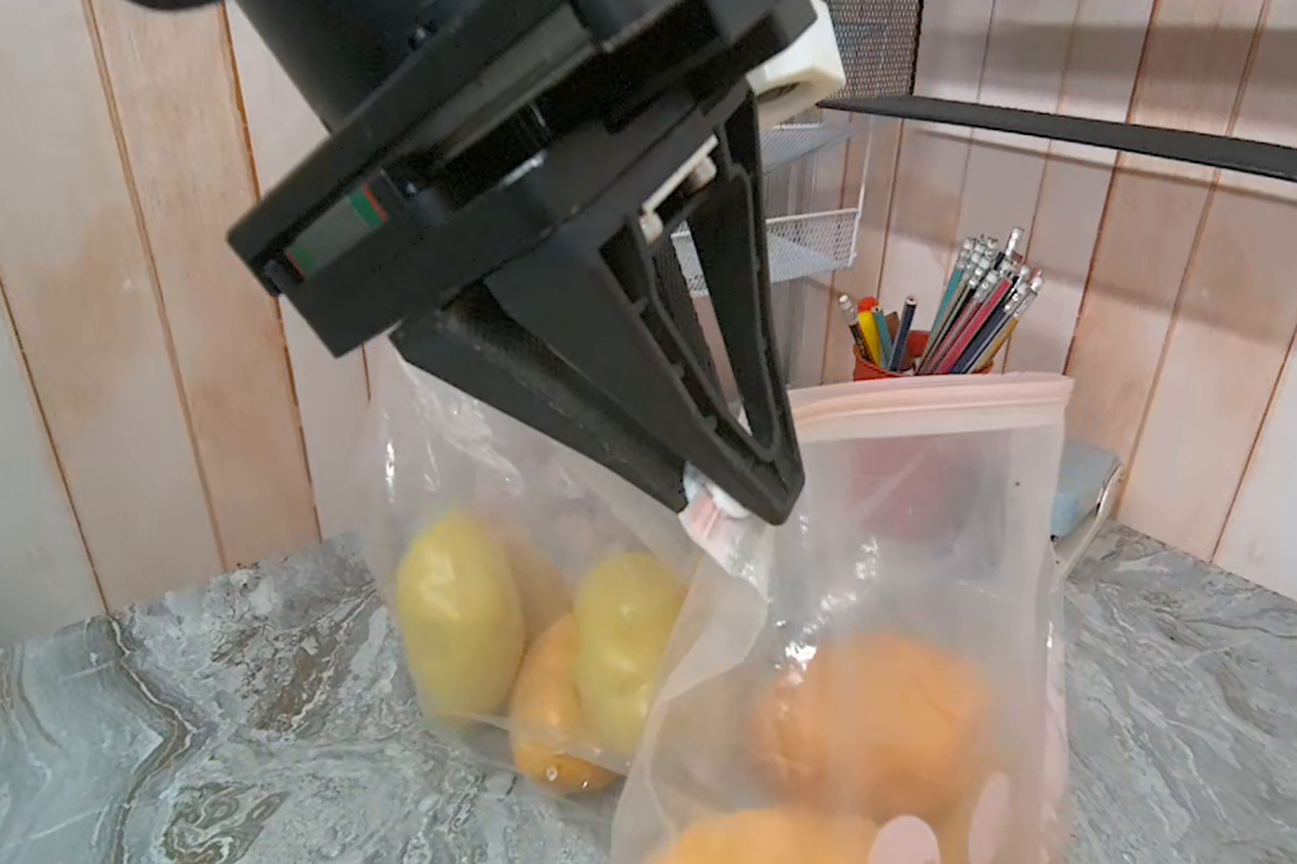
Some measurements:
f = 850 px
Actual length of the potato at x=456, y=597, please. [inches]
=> 3 in
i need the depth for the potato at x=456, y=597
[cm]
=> 37 cm
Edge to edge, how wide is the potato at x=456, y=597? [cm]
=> 6 cm
